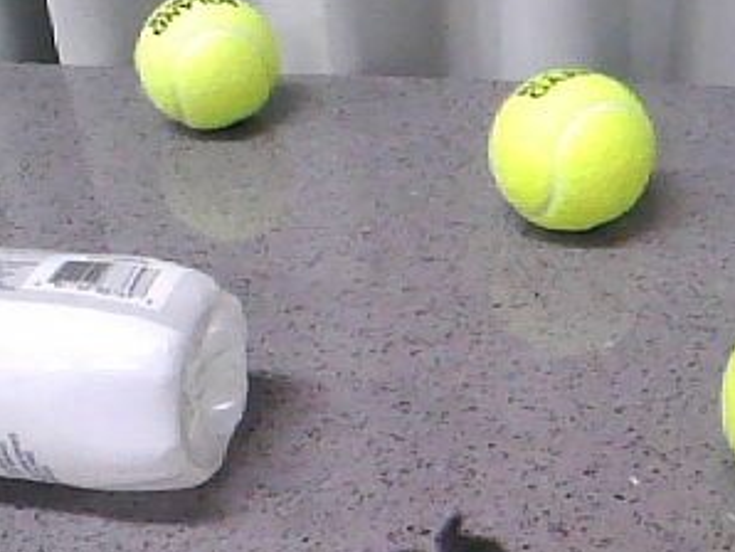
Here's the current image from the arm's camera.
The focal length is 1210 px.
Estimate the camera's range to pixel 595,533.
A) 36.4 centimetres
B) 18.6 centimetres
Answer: A) 36.4 centimetres
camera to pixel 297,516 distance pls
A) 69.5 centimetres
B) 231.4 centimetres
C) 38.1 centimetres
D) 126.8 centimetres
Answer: C) 38.1 centimetres
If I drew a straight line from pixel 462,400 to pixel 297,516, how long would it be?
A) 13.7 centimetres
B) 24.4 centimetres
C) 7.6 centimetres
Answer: C) 7.6 centimetres
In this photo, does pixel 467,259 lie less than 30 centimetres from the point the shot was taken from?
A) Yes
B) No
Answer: B) No
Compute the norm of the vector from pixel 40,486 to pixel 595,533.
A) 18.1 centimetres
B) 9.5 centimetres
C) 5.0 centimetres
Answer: A) 18.1 centimetres
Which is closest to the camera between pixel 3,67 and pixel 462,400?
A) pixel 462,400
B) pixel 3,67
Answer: A) pixel 462,400
